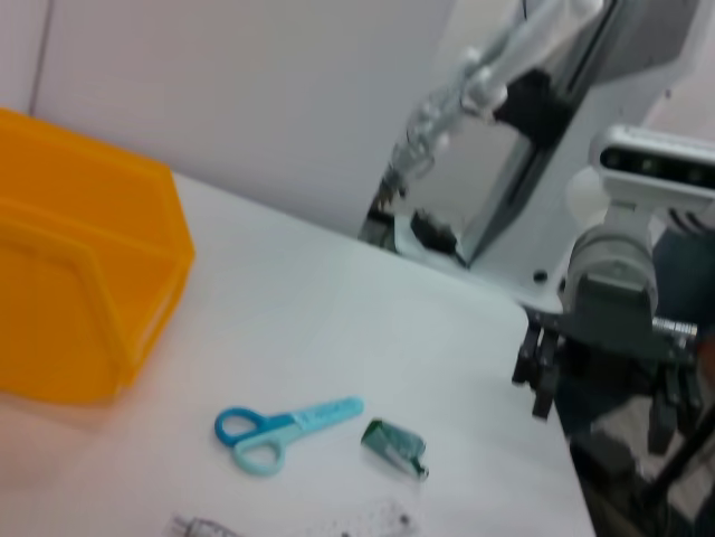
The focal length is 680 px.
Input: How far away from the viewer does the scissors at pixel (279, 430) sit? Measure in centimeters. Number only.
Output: 44.3
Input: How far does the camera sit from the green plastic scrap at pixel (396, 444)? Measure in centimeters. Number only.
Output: 46.1
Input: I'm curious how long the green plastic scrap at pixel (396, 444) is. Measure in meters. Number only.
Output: 0.041
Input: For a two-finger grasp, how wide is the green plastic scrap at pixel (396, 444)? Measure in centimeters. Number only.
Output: 2.4
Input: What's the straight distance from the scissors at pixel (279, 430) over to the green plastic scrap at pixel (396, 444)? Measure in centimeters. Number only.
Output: 8.0
